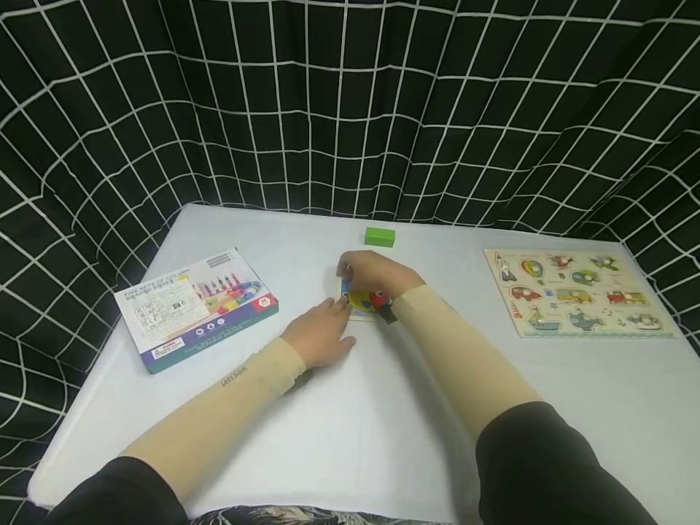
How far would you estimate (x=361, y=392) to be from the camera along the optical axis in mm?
531

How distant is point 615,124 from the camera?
616 millimetres

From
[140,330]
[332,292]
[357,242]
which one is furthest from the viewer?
[357,242]

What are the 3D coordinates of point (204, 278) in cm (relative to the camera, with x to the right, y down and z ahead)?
(-25.6, 3.2, 59.6)

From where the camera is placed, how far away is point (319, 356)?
48.9cm

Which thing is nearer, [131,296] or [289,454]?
[289,454]

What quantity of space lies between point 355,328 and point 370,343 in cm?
4.0

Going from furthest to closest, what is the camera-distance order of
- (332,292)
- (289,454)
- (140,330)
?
(332,292) > (140,330) > (289,454)

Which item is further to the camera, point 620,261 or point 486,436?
point 620,261

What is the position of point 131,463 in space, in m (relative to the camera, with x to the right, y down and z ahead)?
(-0.228, 0.233, 0.349)

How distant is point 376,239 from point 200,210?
1.299 ft

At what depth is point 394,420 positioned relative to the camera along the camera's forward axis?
0.515m

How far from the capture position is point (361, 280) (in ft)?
1.846

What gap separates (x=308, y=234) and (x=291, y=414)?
1.252 ft

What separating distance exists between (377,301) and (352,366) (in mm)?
131

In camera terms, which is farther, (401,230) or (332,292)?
(401,230)

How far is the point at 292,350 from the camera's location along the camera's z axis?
1.511 ft

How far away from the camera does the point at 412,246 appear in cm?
75.5

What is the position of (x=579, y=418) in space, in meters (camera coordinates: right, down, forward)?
(0.337, 0.254, 0.532)

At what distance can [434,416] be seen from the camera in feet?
1.706

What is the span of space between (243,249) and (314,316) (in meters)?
0.259

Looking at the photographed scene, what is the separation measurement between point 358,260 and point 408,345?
0.582 feet

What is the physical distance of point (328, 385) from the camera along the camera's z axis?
1.743 ft
